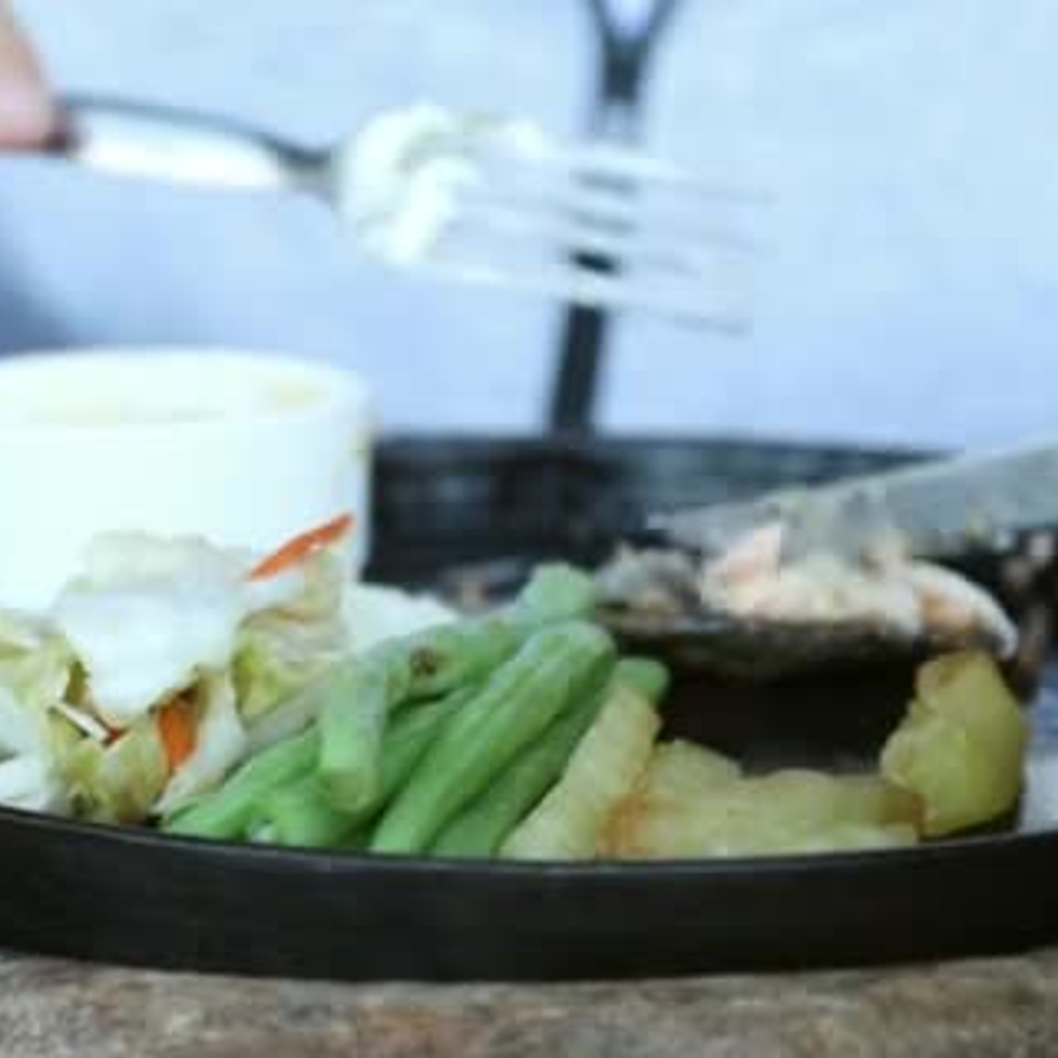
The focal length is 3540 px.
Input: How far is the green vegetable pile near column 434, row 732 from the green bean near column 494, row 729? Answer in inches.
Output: 0.4 inches
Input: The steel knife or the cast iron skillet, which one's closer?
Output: the cast iron skillet
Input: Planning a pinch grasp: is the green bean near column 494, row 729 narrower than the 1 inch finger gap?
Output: yes
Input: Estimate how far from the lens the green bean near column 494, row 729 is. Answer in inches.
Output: 19.7 inches
